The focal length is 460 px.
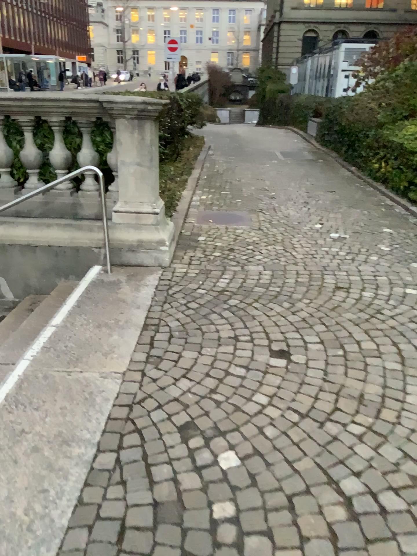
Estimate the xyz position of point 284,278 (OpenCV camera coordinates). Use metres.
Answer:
(0.67, 0.05, 4.01)

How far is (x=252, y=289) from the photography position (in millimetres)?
3805

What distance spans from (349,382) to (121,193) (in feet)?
8.51

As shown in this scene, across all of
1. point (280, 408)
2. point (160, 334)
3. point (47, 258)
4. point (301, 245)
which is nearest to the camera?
point (280, 408)

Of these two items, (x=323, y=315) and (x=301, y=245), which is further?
(x=301, y=245)

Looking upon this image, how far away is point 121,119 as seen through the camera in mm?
3930

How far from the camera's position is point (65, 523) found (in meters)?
1.70

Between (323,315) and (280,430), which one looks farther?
(323,315)

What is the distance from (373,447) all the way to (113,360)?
150 centimetres

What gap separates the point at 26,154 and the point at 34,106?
443mm

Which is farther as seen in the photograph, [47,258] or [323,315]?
[47,258]

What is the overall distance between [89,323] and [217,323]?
89cm

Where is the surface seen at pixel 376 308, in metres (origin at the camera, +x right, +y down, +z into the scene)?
(1.26, 0.27, 3.44)

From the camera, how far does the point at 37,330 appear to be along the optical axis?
3.35 m

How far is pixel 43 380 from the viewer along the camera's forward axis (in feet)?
8.38

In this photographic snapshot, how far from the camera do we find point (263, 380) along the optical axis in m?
2.61

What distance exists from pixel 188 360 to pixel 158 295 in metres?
0.97

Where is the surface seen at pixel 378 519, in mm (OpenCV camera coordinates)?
(641, 930, 1726)

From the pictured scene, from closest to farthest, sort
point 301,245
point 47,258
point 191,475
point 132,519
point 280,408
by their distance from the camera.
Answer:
1. point 132,519
2. point 191,475
3. point 280,408
4. point 47,258
5. point 301,245

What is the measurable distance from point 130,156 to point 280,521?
10.4ft

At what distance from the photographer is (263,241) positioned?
4.95 meters

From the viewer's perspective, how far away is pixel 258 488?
74.3 inches

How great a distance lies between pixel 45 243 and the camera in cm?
420
